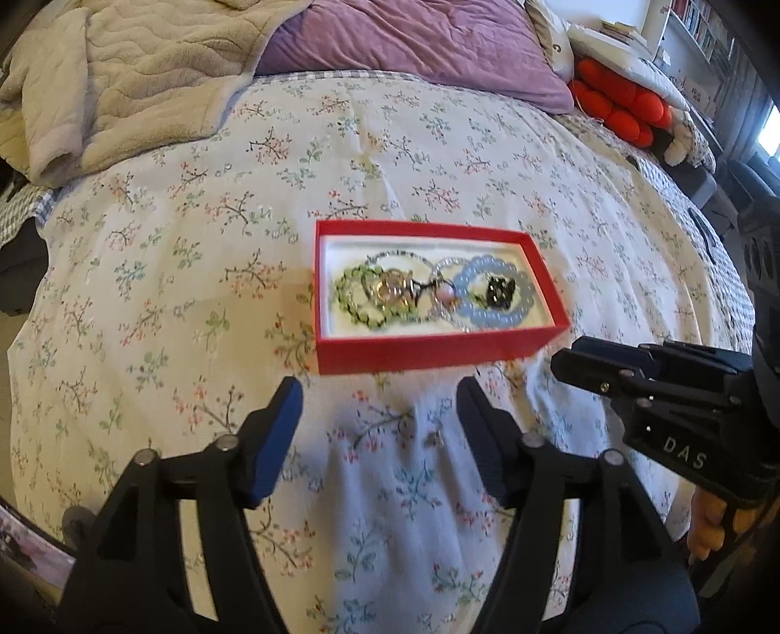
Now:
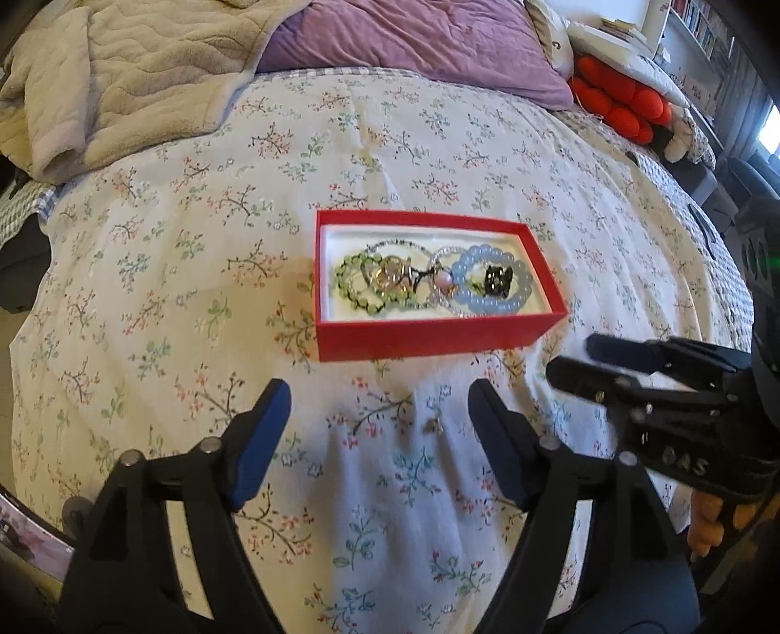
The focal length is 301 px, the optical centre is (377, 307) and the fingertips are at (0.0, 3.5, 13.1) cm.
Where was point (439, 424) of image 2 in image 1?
[440, 438]
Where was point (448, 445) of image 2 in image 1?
[449, 458]
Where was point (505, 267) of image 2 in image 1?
[507, 279]
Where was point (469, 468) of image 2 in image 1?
[469, 480]
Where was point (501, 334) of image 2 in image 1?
[503, 346]
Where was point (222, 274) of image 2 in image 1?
[219, 284]
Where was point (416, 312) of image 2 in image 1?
[417, 327]
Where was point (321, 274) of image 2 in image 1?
[321, 287]
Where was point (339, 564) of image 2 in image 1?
[340, 577]
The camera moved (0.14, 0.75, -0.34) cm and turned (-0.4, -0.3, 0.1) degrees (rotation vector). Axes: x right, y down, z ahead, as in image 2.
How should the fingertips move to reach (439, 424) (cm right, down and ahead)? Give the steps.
Match in image 1: (440, 438)
Lens distortion: too large to triangulate
Estimated depth: about 19.5 cm
Right of the camera: about 4.3 cm
Down from the camera: about 8.2 cm
Offset = (right, down, depth) - fingertips = (4.3, 8.2, 19.5) - (0.0, 3.5, 13.1) = (4.3, 4.7, 6.4) cm
Is that point where the fingertips would close? no
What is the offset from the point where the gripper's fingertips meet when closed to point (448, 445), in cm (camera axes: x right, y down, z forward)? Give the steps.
Match in image 1: (449, 458)
Lens distortion: too large to triangulate
Estimated depth: about 18.8 cm
Right of the camera: about 4.9 cm
Down from the camera: about 9.5 cm
Offset = (right, down, depth) - fingertips = (4.9, 9.5, 18.8) - (0.0, 3.5, 13.1) = (4.9, 6.0, 5.7) cm
Is that point where the fingertips would close? no
